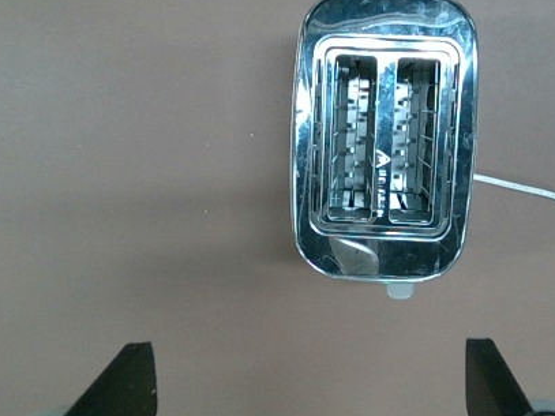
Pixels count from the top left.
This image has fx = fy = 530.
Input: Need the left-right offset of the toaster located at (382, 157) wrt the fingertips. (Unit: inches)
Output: Right 1.7 in.
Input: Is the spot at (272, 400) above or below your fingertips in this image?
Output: Below.
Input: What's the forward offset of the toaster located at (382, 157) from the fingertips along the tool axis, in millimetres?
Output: 284 mm.
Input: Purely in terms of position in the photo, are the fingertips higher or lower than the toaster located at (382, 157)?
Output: Lower.
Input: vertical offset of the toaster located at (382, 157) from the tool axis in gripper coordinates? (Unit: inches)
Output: Up 1.1 in.
